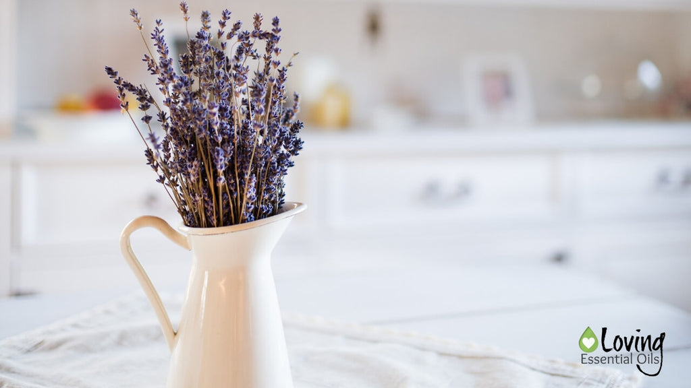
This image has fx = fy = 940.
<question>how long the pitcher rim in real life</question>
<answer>About 15 cm</answer>
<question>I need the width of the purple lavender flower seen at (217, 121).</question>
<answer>About 19 cm</answer>
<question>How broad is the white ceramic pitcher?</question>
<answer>About 20 cm</answer>
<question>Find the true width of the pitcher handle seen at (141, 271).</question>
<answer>About 8 cm</answer>
